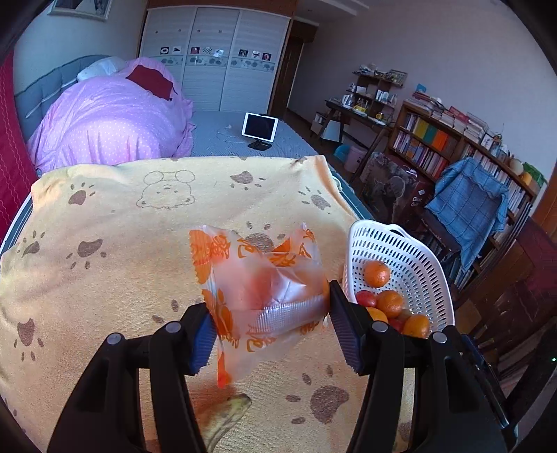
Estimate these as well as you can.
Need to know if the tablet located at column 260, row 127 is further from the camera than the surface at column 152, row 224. yes
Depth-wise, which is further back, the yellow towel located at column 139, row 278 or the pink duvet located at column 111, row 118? the pink duvet
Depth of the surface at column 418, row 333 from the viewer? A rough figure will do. 18 centimetres
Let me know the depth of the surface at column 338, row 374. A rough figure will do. 19 centimetres
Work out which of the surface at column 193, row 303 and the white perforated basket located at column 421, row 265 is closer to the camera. the surface at column 193, row 303
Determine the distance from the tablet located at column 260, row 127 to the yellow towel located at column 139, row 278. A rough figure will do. 135 centimetres
